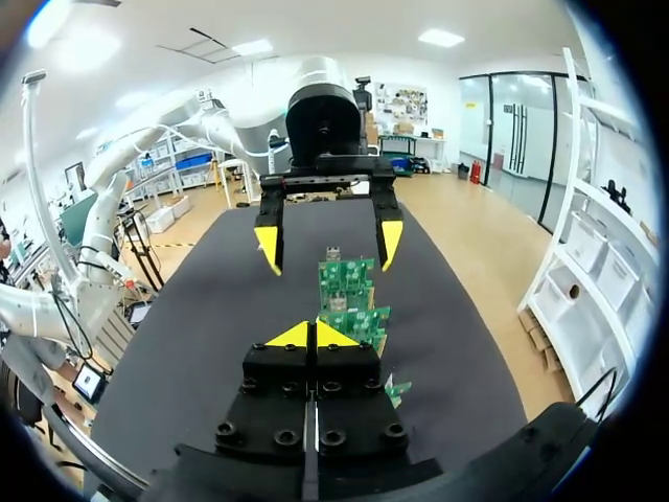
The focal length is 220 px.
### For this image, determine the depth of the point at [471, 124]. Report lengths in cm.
328.9

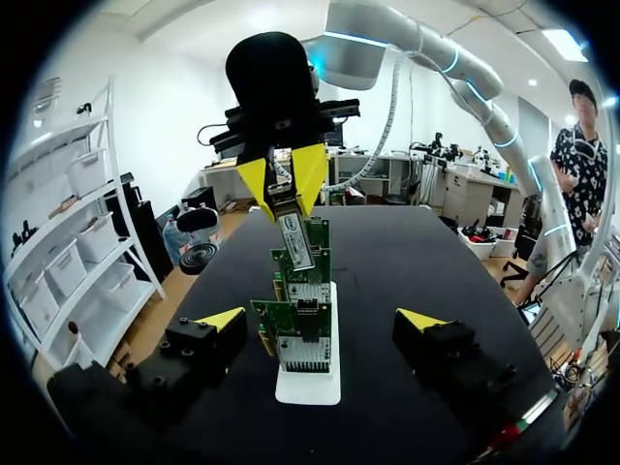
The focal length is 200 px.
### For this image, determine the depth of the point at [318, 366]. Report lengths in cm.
18.9

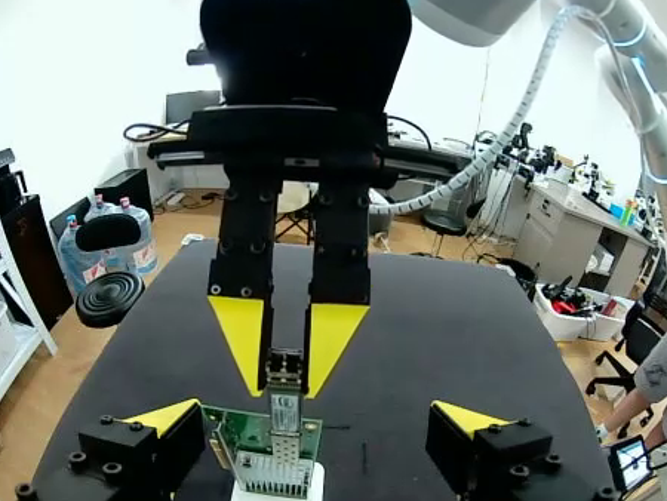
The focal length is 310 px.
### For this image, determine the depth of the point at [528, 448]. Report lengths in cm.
5.8

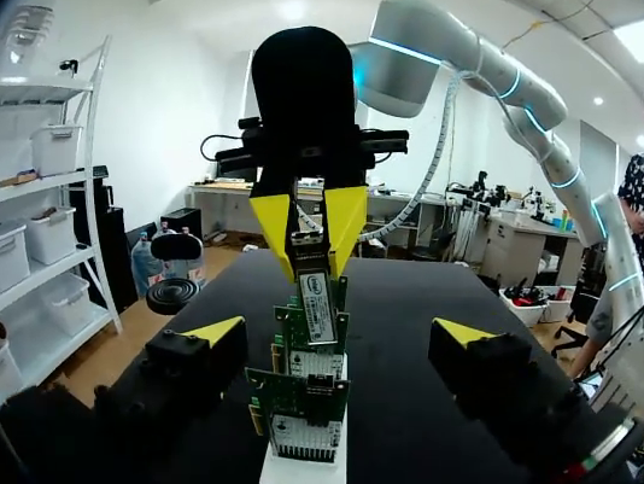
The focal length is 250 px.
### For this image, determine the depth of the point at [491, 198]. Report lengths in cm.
180.8

